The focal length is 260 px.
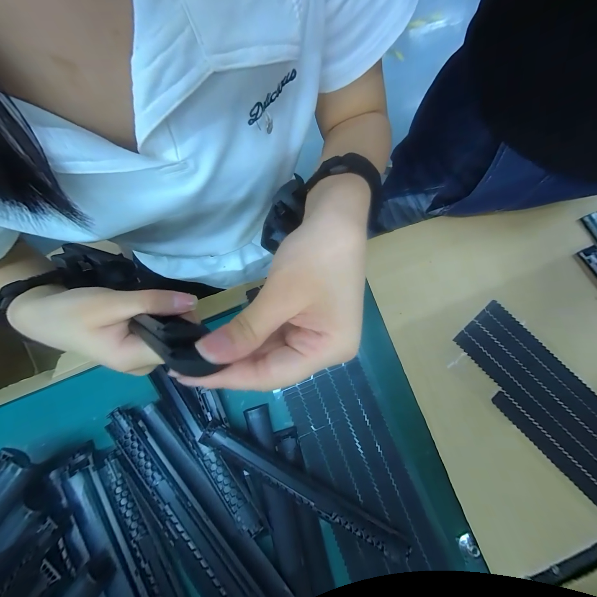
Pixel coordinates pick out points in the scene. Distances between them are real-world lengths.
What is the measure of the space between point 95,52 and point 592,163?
386 millimetres

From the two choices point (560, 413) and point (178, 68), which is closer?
point (178, 68)

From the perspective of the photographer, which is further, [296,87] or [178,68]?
[296,87]

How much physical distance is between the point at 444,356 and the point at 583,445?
0.572 ft

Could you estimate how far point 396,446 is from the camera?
11.20 inches

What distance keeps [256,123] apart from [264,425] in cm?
27.9

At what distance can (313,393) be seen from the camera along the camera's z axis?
294 mm

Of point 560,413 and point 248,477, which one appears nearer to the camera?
point 248,477

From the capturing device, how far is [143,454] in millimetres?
268

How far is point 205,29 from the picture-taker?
11.7 centimetres

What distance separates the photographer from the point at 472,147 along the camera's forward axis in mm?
276

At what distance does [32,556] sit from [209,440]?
0.560 feet

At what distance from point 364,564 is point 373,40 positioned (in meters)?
0.462

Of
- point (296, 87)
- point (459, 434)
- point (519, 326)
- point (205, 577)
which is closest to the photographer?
point (296, 87)

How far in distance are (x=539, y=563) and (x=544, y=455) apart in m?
0.100

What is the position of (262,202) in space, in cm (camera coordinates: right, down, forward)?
(-3.6, -9.6, 25.6)

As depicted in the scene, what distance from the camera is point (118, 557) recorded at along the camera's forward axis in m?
0.243

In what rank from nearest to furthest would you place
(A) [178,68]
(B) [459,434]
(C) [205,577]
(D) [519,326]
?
(A) [178,68] → (C) [205,577] → (B) [459,434] → (D) [519,326]

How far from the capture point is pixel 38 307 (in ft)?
0.554

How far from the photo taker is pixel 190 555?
24.6cm

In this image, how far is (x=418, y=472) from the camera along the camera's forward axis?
0.919 ft

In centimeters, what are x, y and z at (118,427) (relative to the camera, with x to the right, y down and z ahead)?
(-19.1, 13.7, 27.2)

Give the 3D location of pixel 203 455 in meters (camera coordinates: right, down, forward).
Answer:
(-0.098, 0.162, 0.266)
